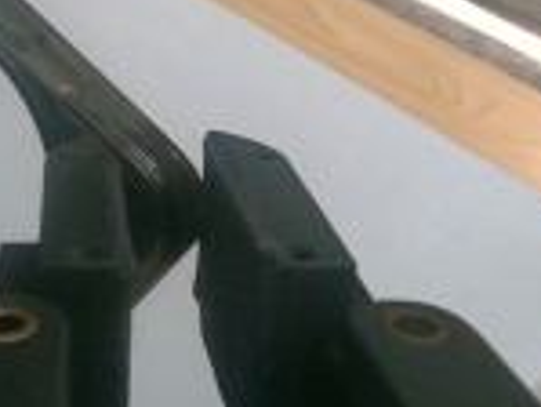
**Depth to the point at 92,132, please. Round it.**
approximately 10 cm

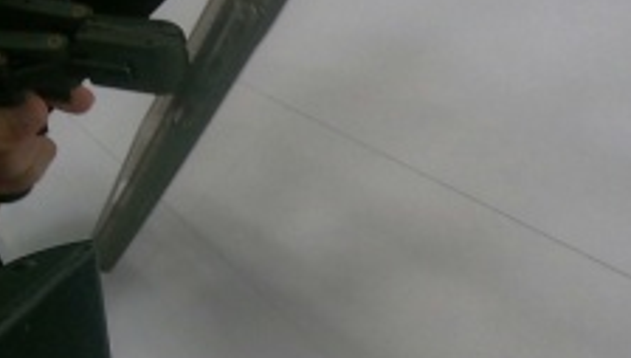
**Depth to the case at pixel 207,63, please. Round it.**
approximately 23 cm

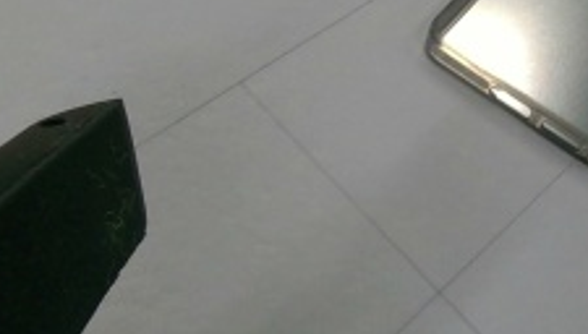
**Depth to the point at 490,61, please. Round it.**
approximately 19 cm

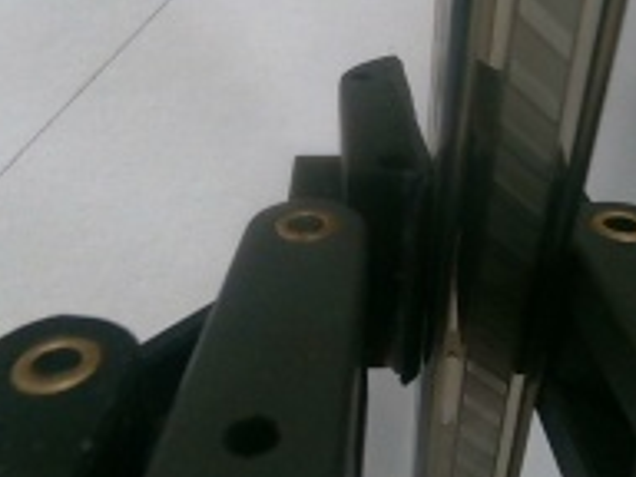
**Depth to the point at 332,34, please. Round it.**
approximately 22 cm

